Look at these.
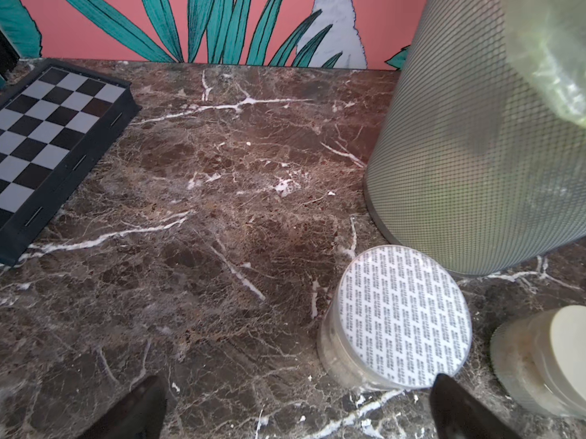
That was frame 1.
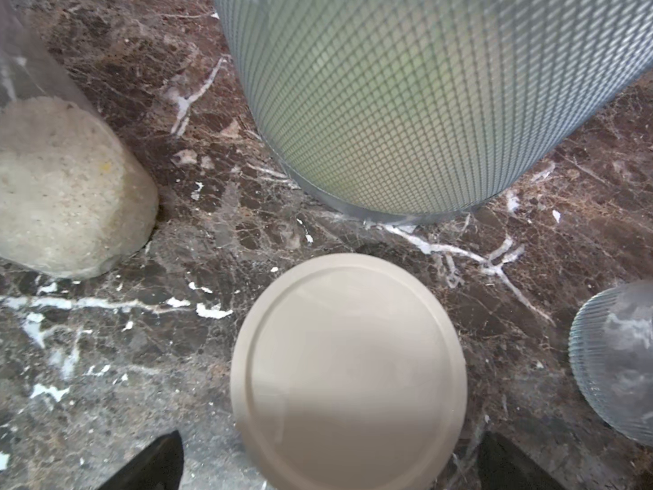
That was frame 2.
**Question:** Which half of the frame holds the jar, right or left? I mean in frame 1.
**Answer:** right

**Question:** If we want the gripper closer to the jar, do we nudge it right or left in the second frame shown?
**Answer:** left

